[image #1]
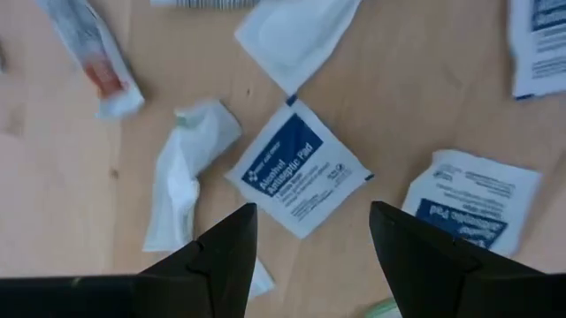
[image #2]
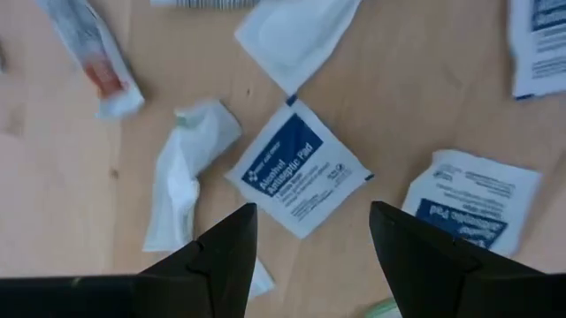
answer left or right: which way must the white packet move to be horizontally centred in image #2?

left

